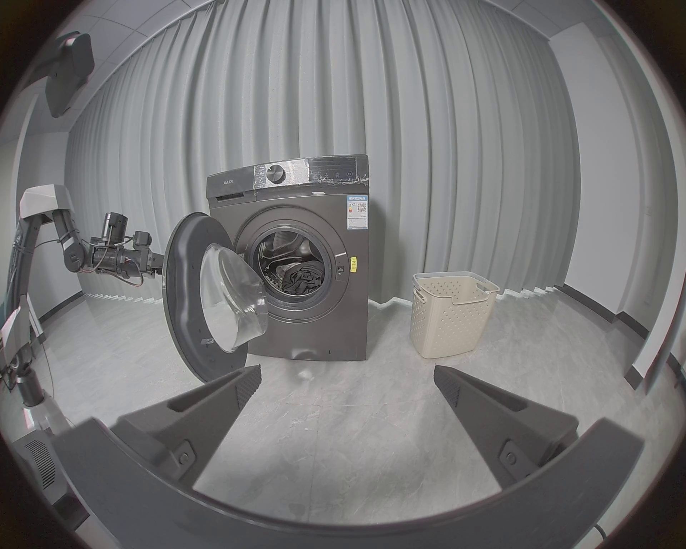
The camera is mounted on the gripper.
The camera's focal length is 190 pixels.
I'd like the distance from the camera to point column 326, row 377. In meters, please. 0.743 meters, roughly.
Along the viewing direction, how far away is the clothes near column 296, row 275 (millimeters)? The camera is 819 millimeters from the clothes near column 296, row 275.
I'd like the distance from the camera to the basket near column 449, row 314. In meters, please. 0.701 meters, roughly.
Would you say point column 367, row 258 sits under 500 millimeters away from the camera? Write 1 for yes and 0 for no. 0
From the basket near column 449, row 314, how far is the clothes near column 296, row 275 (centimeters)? The distance is about 67.9 centimeters.
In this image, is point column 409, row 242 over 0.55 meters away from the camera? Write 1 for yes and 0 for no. 1
